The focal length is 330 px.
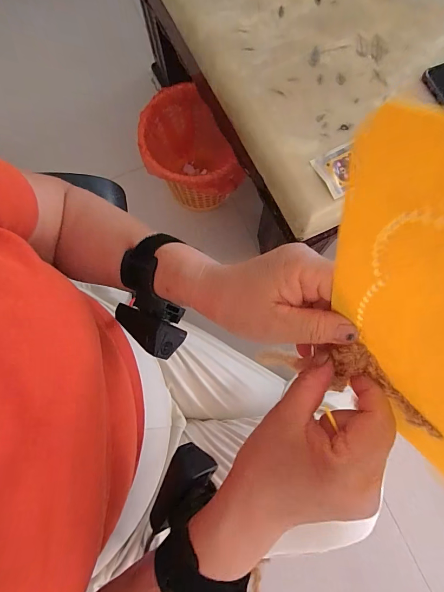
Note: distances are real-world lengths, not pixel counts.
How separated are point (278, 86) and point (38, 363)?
47.5 cm

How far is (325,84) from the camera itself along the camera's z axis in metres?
0.476

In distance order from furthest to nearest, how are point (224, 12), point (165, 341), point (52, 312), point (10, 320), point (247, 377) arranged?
point (224, 12)
point (247, 377)
point (165, 341)
point (52, 312)
point (10, 320)

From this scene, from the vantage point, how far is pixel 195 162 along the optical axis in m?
0.961

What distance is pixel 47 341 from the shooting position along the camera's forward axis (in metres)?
0.212

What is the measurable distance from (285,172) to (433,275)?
0.374 metres

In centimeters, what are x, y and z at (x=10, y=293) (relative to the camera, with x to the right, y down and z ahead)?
(-12.9, -0.2, 20.3)

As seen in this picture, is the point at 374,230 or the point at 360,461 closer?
the point at 374,230

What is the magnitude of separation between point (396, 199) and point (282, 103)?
41.2cm

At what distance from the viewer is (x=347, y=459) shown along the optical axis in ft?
0.566

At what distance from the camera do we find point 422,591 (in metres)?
0.754

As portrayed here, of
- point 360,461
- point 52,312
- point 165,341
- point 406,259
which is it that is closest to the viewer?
point 406,259

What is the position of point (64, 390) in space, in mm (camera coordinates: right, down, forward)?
(-104, 62, 219)

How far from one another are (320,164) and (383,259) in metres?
0.338

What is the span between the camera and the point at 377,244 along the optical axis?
15.3 centimetres

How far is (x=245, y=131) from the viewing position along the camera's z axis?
498 mm

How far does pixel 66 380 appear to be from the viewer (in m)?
0.221

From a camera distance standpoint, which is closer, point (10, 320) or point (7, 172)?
point (10, 320)

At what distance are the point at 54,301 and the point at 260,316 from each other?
0.453ft

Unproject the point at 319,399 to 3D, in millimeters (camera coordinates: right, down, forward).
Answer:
(62, 66, 211)

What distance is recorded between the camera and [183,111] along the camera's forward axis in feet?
2.640

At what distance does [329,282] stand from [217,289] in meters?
0.072

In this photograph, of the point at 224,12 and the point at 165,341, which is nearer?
the point at 165,341
